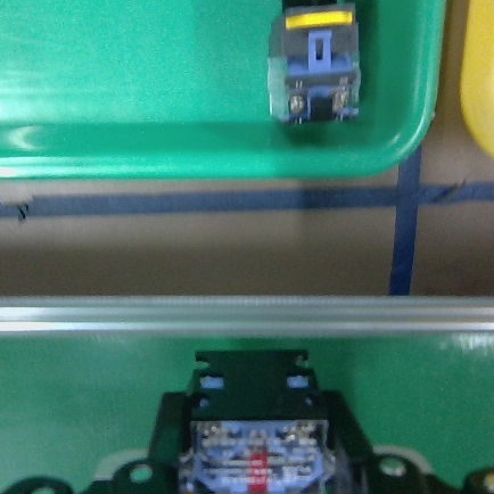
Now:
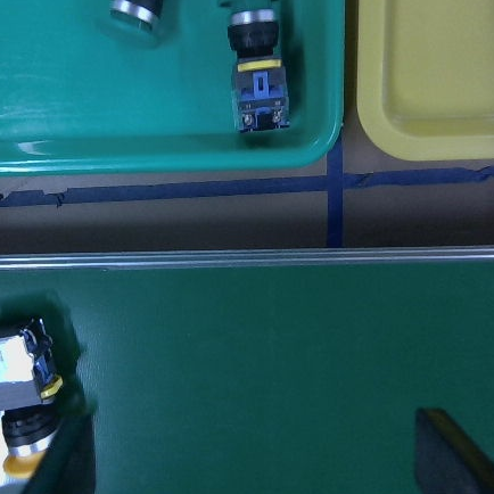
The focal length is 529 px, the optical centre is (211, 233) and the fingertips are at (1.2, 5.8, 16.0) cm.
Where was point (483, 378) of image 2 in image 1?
out of view
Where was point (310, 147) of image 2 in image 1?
[385, 147]
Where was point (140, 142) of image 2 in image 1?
[136, 133]
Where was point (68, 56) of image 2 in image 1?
[32, 3]
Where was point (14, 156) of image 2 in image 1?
out of view
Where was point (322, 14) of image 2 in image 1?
out of view
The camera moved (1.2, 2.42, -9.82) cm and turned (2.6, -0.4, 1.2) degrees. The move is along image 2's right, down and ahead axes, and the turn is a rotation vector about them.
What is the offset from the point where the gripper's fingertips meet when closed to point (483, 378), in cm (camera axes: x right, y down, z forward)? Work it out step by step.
In image 1: out of view, so can't triangulate
Depth by eye ≈ 29.3 cm
Right of the camera = (x − centre x) × depth ÷ focal length = (483 − 211) × 29.3 ÷ 529 = 15.1 cm
Down from the camera = (y − centre y) × depth ÷ focal length = (378 − 233) × 29.3 ÷ 529 = 8.0 cm
From the fingertips = (right, down, depth) − fingertips = (15.1, 8.0, 29.3) − (1.2, 5.8, 16.0) = (13.9, 2.2, 13.3) cm
Between the fingers? no
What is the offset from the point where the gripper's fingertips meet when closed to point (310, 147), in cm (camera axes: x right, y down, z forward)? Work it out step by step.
In image 1: (385, 147)
Lens distortion: small
Without the rotation = (385, 147) rotated by (-2.6, 0.4, -1.2) degrees = (386, 168)
Disparity in x = 386 − 310 = 76 px
Pixels from centre = 386 − 211 = 175 px
Depth = (focal length × move right − pixels from centre × move ahead) ÷ disparity = (529 × 1.2 − 175 × (-9.82)) ÷ 76 = (634.8 − (-1718.5)) ÷ 76 = 2353.3 ÷ 76 = 31.0 cm
Right of the camera = (x − centre x) × depth ÷ focal length = (310 − 211) × 31.0 ÷ 529 = 5.8 cm
Down from the camera = (y − centre y) × depth ÷ focal length = (147 − 233) × 31.0 ÷ 529 = -5.0 cm
From the fingertips = (right, down, depth) − fingertips = (5.8, -5.0, 31.0) − (1.2, 5.8, 16.0) = (4.6, -10.8, 15.0) cm
Between the fingers? no
